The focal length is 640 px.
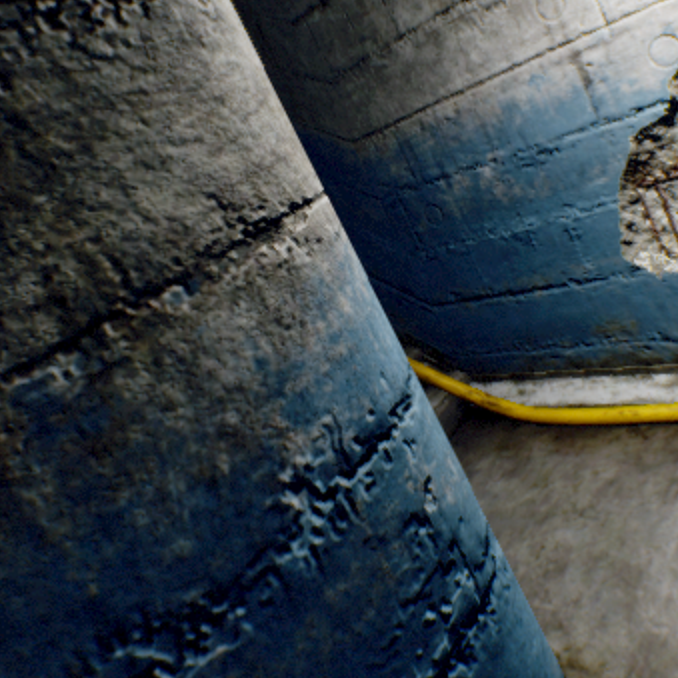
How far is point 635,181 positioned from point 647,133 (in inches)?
8.0

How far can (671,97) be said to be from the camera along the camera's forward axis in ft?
6.98

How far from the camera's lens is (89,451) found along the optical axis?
692 mm

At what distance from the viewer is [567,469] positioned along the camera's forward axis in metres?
2.79

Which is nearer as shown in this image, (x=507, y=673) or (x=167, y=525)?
(x=167, y=525)

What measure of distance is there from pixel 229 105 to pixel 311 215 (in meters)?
0.19

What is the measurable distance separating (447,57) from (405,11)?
281 millimetres

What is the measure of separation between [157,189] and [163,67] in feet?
0.52

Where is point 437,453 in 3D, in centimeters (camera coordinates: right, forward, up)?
(16, 105, -17)

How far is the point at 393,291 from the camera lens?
11.9 feet

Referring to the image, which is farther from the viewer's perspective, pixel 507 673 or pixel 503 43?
pixel 503 43

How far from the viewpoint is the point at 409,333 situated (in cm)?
373

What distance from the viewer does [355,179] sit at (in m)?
3.34

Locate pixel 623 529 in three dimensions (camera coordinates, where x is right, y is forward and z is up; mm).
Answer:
(1007, 2363, -644)

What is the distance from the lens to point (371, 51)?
2.82m

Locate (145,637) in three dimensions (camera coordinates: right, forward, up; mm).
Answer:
(-193, 723, -290)

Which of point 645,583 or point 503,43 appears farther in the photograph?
point 503,43

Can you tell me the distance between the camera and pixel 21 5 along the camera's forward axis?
0.66 meters

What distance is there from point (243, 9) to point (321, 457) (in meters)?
3.01

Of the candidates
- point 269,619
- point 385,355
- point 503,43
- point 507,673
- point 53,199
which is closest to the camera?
point 53,199

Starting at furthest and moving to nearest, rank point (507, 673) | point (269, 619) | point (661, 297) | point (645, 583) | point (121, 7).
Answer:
point (661, 297) > point (645, 583) > point (507, 673) > point (269, 619) > point (121, 7)

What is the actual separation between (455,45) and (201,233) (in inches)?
86.2

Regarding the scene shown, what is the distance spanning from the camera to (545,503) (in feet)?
8.80
